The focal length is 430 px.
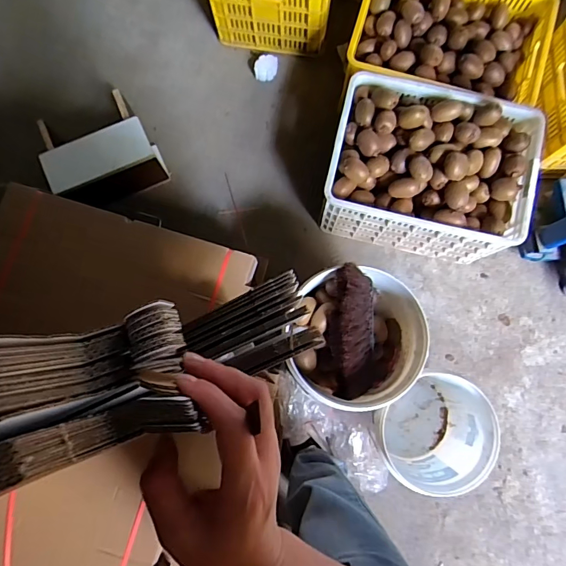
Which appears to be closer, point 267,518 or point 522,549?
point 267,518

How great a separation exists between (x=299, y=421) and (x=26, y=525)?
619 millimetres

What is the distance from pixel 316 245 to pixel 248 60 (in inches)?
23.67

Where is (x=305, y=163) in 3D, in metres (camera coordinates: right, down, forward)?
(0.065, -0.352, 1.250)

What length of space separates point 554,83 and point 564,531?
1.160 meters

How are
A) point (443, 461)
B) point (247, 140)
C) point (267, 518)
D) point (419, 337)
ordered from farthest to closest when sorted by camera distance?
1. point (247, 140)
2. point (443, 461)
3. point (419, 337)
4. point (267, 518)

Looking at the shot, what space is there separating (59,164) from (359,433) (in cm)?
98.5

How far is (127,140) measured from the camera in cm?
106.3

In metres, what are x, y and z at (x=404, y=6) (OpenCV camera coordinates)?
(0.303, -0.689, 1.056)

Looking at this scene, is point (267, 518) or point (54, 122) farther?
point (54, 122)

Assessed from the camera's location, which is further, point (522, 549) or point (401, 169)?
point (522, 549)

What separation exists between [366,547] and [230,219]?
866 mm

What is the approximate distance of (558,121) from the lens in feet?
3.413

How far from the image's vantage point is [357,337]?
90.8 centimetres

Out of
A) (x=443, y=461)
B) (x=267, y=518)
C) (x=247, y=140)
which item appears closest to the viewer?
(x=267, y=518)

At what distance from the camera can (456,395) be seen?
42.66 inches

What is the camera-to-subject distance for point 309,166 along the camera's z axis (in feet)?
4.092

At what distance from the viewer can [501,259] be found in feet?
3.894

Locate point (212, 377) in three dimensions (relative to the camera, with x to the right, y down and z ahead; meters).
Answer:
(-0.042, 0.056, 0.254)

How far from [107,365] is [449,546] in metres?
1.218

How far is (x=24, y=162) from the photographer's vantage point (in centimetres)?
126.8

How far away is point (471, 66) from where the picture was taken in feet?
3.421

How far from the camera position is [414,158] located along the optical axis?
3.212ft
